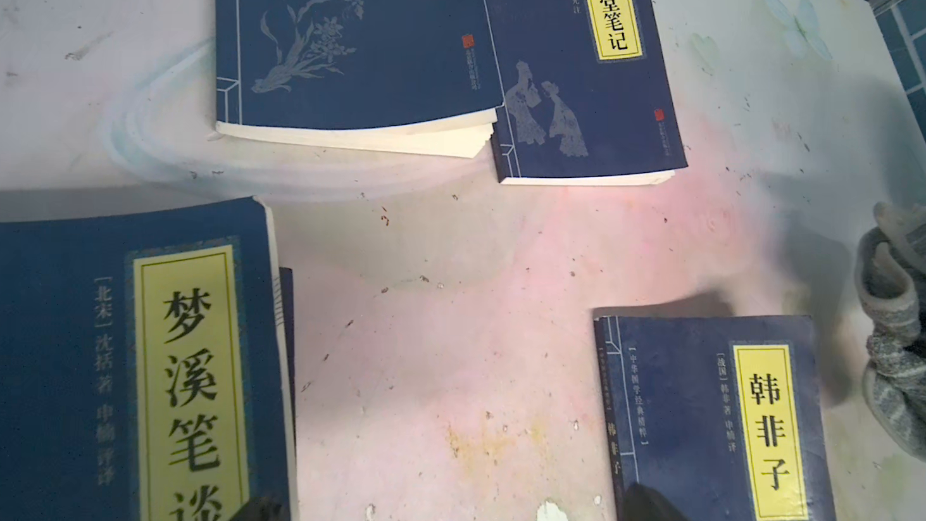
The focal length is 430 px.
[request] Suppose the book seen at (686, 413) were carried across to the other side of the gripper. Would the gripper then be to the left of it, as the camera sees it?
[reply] No.
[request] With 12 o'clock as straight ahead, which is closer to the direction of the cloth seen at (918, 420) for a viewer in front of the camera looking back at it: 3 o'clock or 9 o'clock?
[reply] 9 o'clock.
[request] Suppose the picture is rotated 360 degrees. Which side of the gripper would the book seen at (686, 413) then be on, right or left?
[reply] Right.
